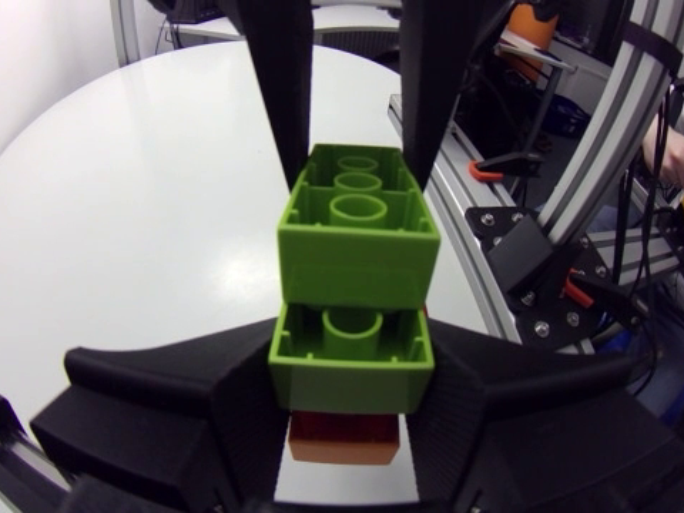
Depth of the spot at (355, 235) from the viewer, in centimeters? 5.9 cm
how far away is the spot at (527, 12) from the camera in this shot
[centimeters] 129.4 cm
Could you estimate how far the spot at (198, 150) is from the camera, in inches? 15.7 in
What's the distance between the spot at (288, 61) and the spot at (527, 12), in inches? 86.1 in
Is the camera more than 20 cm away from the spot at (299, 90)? no
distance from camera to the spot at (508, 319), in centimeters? 23.3 cm
